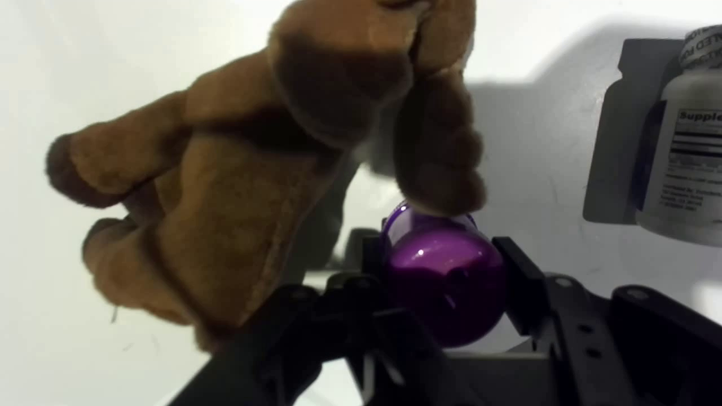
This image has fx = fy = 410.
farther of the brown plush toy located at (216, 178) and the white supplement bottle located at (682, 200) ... the white supplement bottle
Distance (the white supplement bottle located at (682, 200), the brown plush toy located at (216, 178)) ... 6.9 inches
